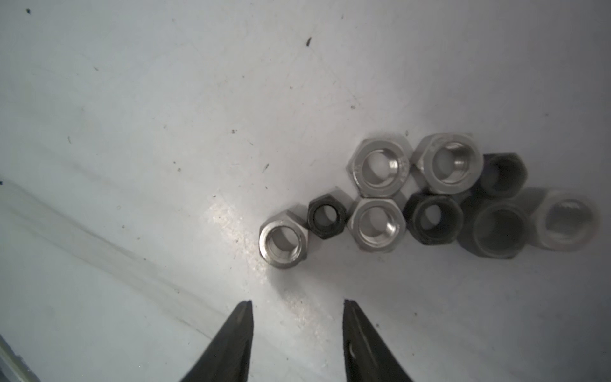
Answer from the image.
1. Vertically, in the tool's frame, how far is it from the tool tip's line to the nuts located at <376, 223>?
0.028 metres up
2. How far is the nuts located at <376, 223> displaced sideways from the gripper fingers?
0.036 metres right
3. Approach-axis distance from fingertips to the nuts located at <376, 223>, please.
~0.025 metres
